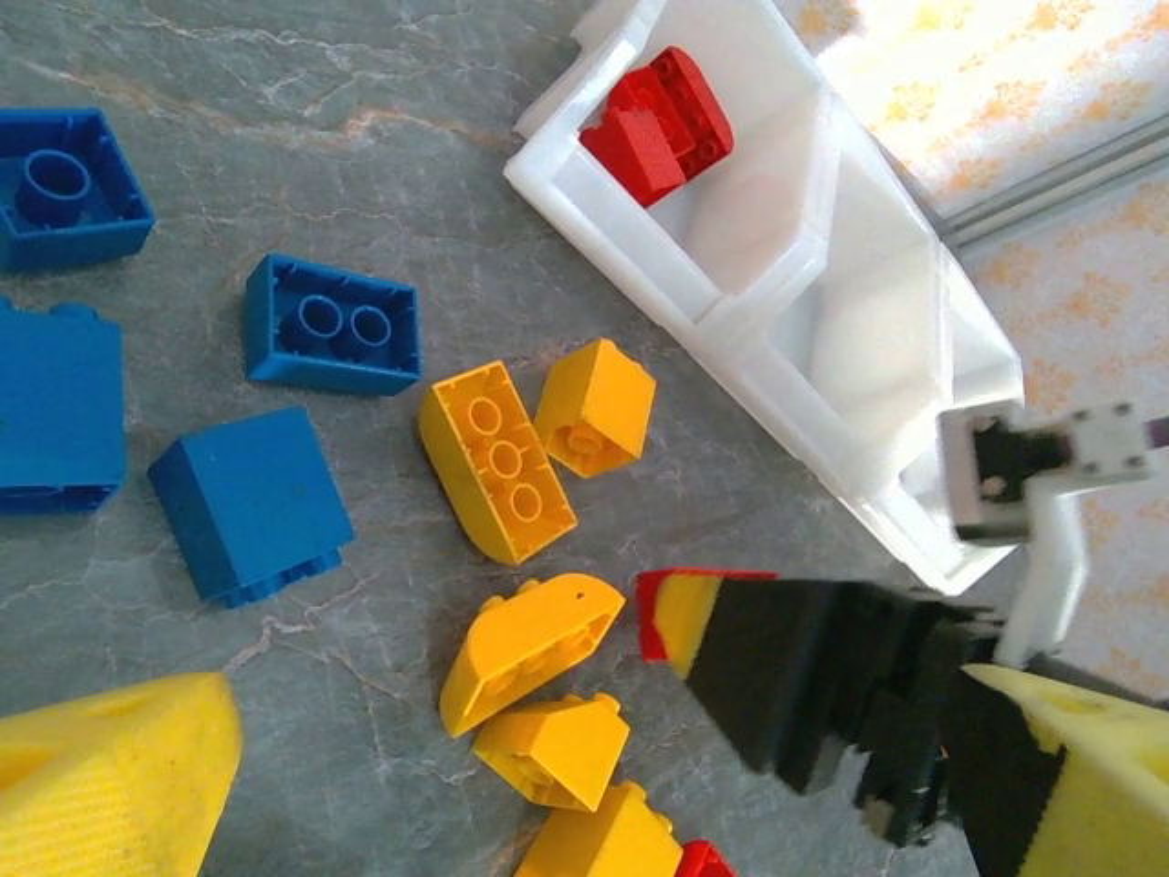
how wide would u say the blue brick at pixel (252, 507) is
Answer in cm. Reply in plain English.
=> 4.2 centimeters, roughly.
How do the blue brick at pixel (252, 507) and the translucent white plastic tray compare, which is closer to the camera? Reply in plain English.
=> I'd say the blue brick.
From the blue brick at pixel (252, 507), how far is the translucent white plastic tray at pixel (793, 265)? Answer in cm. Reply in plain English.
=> Straight line: 24.1 centimeters.
